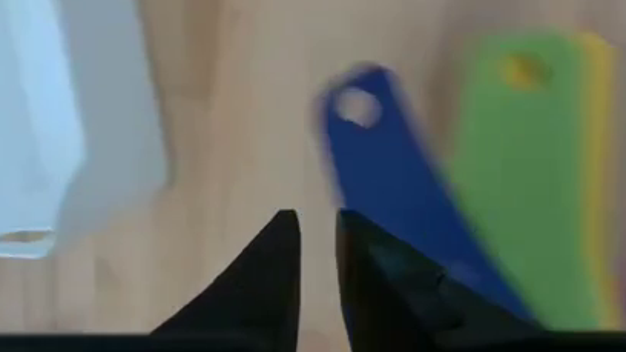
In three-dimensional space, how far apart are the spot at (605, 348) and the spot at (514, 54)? roughly 0.154 meters
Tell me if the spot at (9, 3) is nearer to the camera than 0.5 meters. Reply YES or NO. YES
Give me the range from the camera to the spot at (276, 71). roughly 0.233 meters
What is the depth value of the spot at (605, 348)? roughly 0.038 meters
